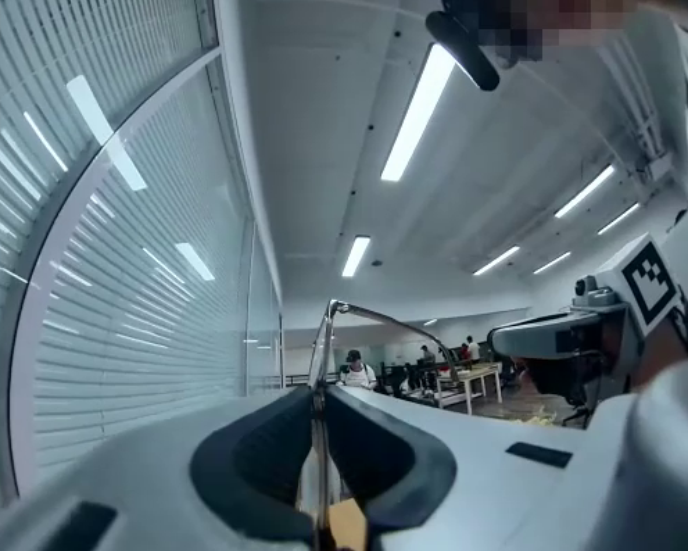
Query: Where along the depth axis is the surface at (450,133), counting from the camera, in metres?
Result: 2.33
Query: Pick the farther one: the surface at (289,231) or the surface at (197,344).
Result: surface at (289,231)
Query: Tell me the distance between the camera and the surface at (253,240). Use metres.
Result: 1.37
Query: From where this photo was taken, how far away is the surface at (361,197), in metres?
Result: 3.30
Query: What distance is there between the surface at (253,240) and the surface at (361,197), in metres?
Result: 2.36
